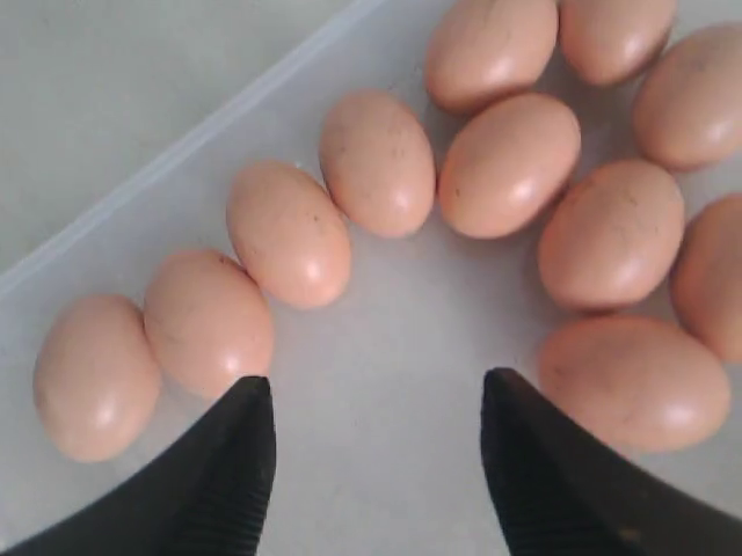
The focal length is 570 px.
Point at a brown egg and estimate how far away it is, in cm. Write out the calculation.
Pixel: (508, 165)
Edges: (448, 223), (565, 106)
Apparent size = √((565 - 448)² + (223 - 106)²) = 165 px
Physical size ≈ 5.6 cm
Depth = focal length · physical size / apparent size = 570 · 5.6 / 165 = 19.3 cm
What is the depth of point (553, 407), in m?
0.099
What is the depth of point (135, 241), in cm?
25.3
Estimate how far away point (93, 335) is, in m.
0.199
